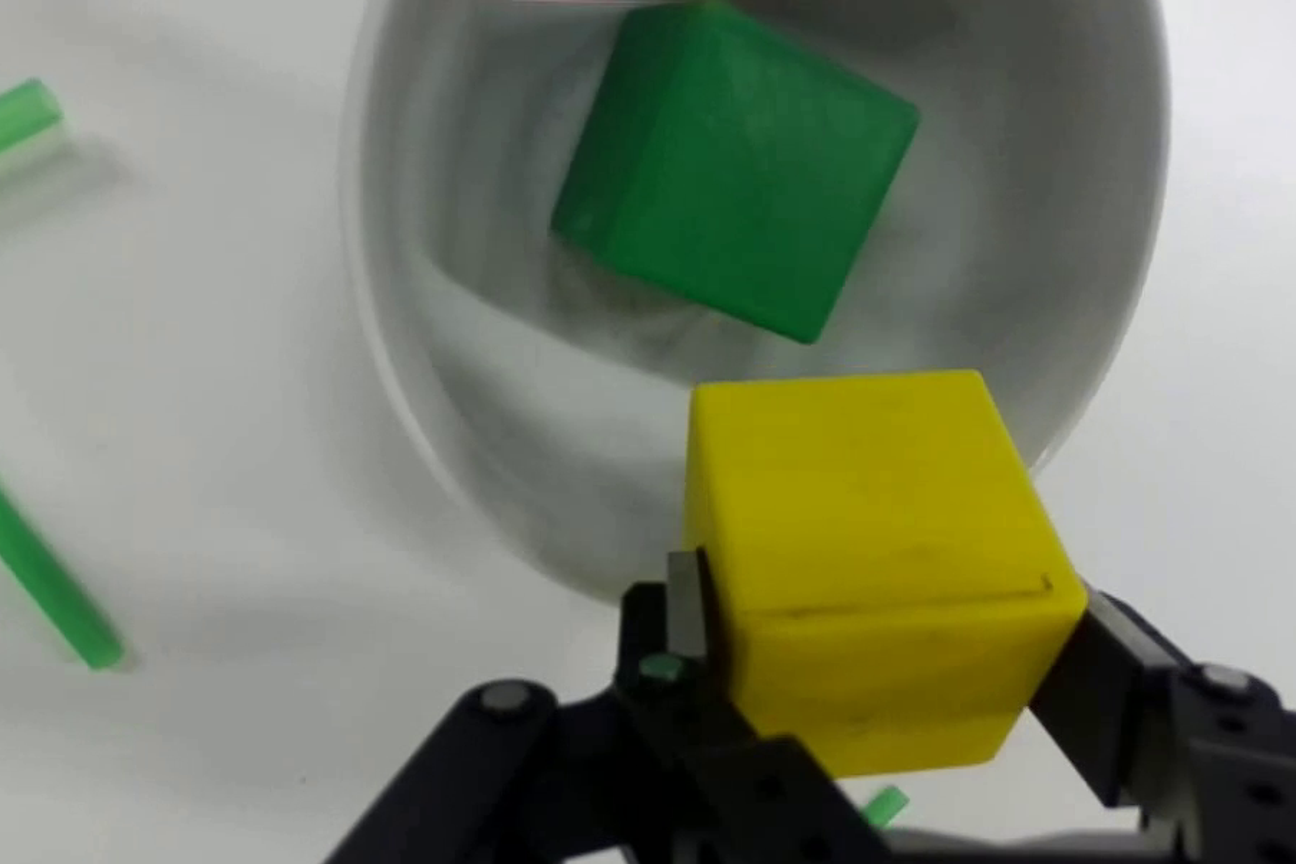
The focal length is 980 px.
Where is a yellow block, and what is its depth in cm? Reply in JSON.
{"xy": [886, 566], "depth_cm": 14.3}
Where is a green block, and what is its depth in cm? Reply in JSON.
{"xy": [757, 172], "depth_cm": 18.4}
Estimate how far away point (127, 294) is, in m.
0.210
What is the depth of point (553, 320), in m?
0.240
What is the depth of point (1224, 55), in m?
0.280
